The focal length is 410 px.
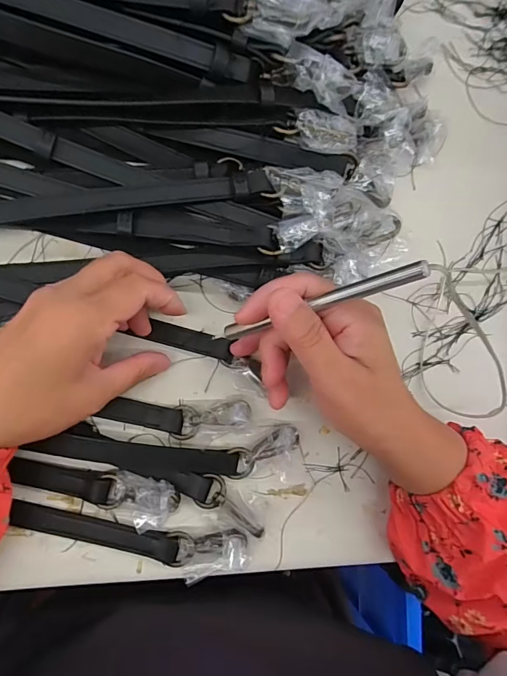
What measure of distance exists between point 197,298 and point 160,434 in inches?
3.91

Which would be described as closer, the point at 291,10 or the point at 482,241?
the point at 291,10

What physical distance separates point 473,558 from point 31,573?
0.896 feet

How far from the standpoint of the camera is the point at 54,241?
0.285 metres

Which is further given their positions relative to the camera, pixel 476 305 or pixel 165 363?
pixel 476 305

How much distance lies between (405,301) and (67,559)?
0.301 metres

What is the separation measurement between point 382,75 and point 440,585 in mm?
350

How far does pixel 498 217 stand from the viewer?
13.08 inches

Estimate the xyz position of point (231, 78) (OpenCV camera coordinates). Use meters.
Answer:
(-0.015, -0.171, 0.271)

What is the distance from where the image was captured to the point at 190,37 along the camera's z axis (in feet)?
0.839

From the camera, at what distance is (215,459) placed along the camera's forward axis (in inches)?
11.18

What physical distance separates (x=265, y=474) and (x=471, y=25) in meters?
0.395

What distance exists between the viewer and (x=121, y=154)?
0.952ft

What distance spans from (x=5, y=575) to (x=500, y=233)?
1.407 feet

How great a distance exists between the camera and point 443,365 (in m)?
0.321

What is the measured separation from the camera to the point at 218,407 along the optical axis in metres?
0.284

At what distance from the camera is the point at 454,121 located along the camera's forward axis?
331 millimetres

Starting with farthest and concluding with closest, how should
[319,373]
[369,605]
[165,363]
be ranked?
1. [369,605]
2. [165,363]
3. [319,373]

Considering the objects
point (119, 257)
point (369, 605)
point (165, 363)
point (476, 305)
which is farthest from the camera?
point (369, 605)

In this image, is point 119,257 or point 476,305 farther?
point 476,305

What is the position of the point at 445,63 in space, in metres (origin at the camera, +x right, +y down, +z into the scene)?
(0.156, -0.223, 0.334)

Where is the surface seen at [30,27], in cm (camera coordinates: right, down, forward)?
(-13.5, -18.9, 25.0)

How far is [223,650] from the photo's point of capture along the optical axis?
8.81 inches
